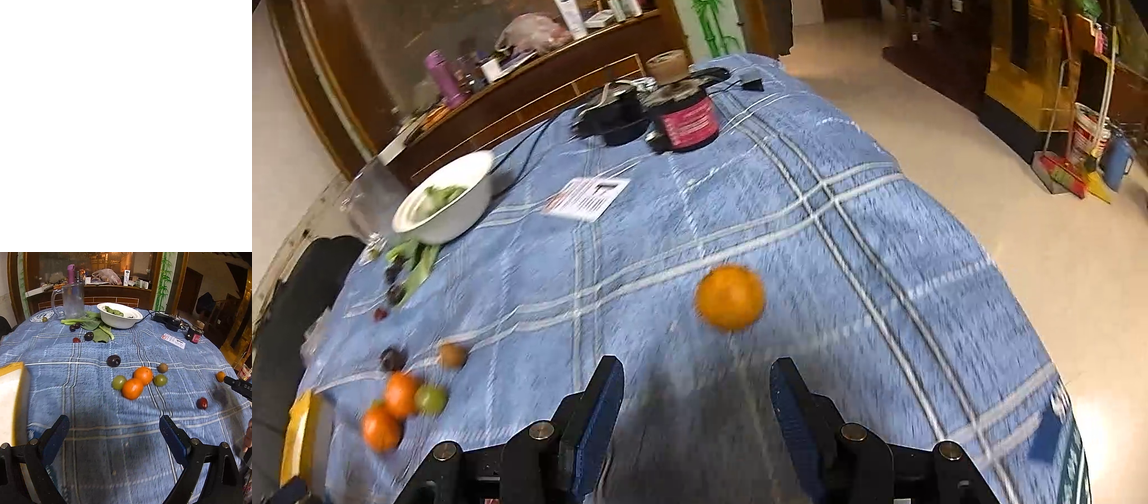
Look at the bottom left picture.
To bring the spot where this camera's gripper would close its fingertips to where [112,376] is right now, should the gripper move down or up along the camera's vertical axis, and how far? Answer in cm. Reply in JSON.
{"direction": "up", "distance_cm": 4.2}

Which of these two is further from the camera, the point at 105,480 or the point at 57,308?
the point at 57,308

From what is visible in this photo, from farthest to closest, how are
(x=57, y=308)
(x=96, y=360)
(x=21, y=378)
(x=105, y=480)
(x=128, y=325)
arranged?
(x=57, y=308), (x=128, y=325), (x=96, y=360), (x=21, y=378), (x=105, y=480)

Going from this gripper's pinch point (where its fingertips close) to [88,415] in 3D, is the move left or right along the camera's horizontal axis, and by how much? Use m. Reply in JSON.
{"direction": "left", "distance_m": 0.044}

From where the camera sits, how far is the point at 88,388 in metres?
0.196

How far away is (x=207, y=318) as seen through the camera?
2418 mm

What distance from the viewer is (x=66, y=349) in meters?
0.248

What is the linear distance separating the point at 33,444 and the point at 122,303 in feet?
3.662

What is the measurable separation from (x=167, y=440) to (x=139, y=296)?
1.119m

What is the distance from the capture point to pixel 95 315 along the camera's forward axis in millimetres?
375

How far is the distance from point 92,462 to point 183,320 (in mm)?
649

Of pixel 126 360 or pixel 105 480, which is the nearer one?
pixel 105 480

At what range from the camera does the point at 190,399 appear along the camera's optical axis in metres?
0.218

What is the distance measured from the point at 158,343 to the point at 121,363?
0.142 metres

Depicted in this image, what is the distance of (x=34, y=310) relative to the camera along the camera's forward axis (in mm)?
811

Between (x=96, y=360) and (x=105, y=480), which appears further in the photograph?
(x=96, y=360)

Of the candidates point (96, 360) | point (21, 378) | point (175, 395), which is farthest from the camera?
point (96, 360)

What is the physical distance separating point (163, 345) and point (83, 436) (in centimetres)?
30.1

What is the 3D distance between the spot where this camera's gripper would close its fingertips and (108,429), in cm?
4.6

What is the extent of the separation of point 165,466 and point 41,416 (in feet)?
0.674

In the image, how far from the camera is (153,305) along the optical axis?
0.969 meters

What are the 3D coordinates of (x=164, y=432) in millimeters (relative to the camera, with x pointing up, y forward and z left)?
(-49, 99, -36)

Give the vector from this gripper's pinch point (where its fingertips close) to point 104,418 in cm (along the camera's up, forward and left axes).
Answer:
(-2.1, 3.8, 1.9)

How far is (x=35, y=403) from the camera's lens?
0.158m

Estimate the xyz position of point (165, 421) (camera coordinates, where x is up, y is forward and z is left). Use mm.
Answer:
(-39, 99, -36)

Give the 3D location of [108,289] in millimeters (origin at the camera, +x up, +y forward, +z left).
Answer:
(744, 794, 126)

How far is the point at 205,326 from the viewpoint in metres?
2.492
